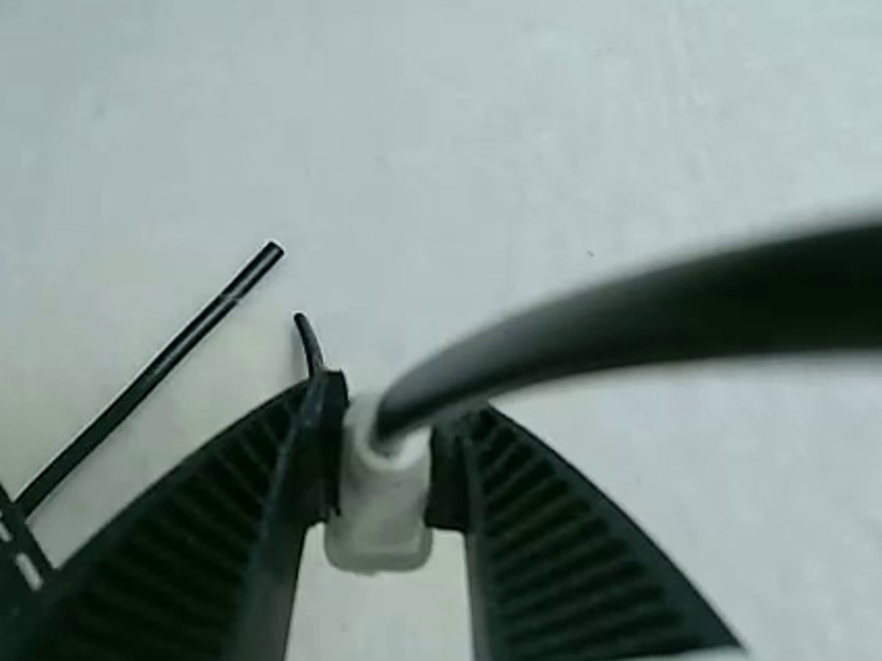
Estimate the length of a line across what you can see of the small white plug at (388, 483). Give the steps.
Physical span ≈ 1.2 cm
Endpoints: (340, 483), (429, 483)
Apparent span = 429 − 340 = 89 px
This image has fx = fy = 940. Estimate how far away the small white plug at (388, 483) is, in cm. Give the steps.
Depth = focal length × physical span ÷ apparent span = 940 × 1.2 ÷ 89 = 12.7 cm
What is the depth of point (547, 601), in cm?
9.1
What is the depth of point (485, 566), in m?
0.097
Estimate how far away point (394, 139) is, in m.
0.269
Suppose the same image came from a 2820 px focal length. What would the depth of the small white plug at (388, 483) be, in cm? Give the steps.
Depth = focal length × physical span ÷ apparent span = 2820 × 1.2 ÷ 89 = 38.0 cm
